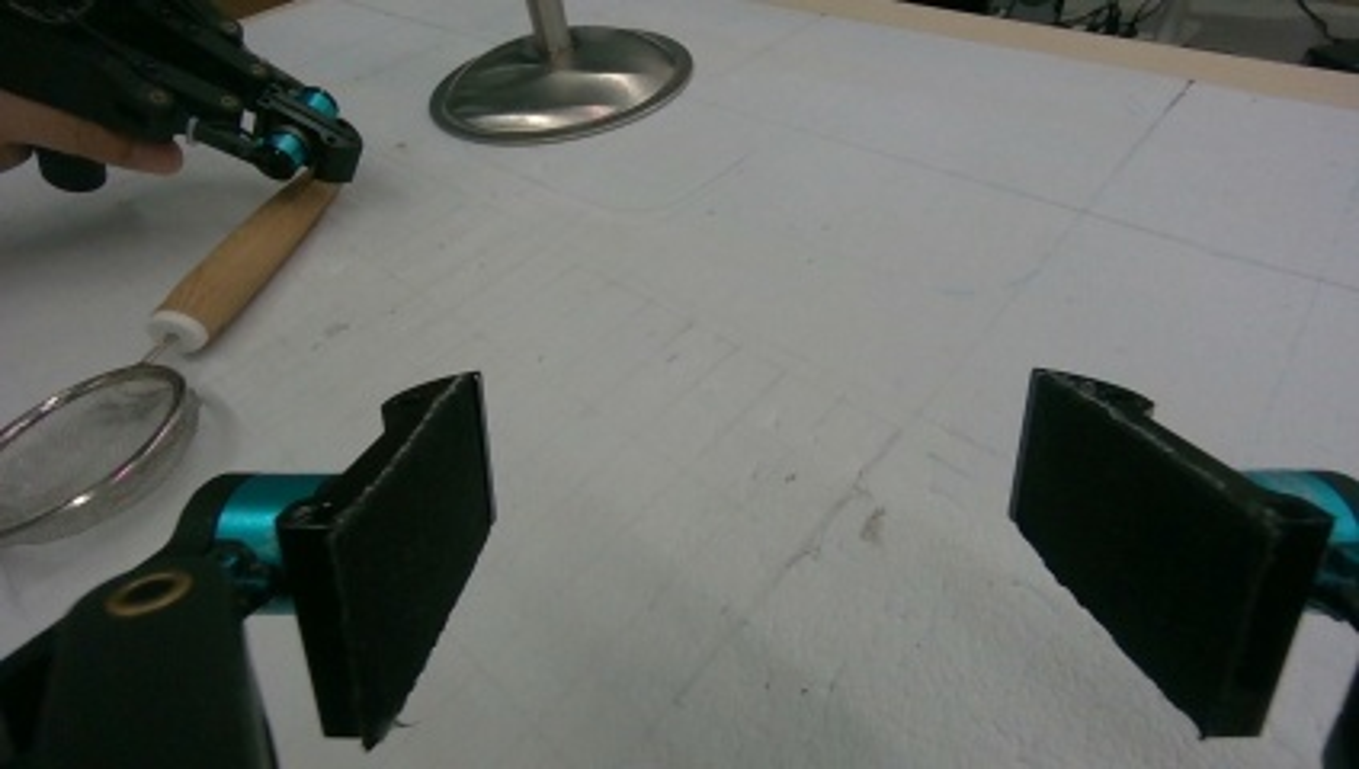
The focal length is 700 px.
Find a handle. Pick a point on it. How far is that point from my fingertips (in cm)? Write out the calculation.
Where the fingertips would meet: pixel (733, 424), depth ≈ 11.2 cm
Handle: pixel (213, 293), depth ≈ 25.5 cm
Ahead = object depth - fingertip depth = 25.5 - 11.2 = 14.3 cm
Right of the fingertips ≈ -18.1 cm
Down from the fingertips ≈ -4.0 cm
Total distance = √(ahead² + right² + down²) = √(14.3² + (-18.1)² + (-4.0)²) = 23.4 cm
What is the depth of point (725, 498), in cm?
18.4
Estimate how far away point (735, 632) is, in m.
0.158
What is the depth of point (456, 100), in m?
0.379
